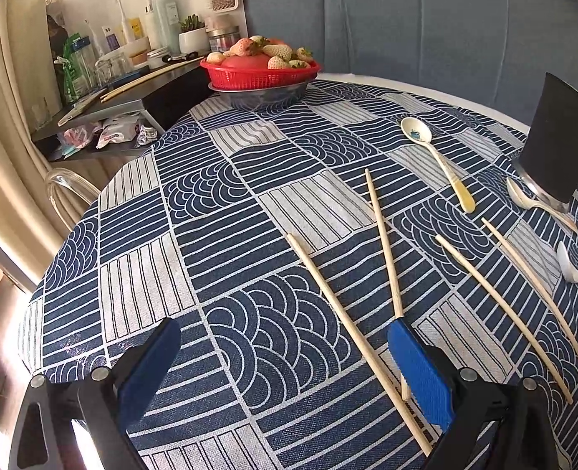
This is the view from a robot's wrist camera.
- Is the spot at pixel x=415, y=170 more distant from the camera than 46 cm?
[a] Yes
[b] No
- b
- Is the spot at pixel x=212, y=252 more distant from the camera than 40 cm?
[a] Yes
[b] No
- b
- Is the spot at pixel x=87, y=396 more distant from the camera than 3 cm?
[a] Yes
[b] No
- a
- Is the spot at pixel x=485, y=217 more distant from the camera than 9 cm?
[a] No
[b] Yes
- b
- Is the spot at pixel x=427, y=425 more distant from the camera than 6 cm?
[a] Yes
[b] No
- a
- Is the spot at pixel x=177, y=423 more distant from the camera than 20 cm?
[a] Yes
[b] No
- b
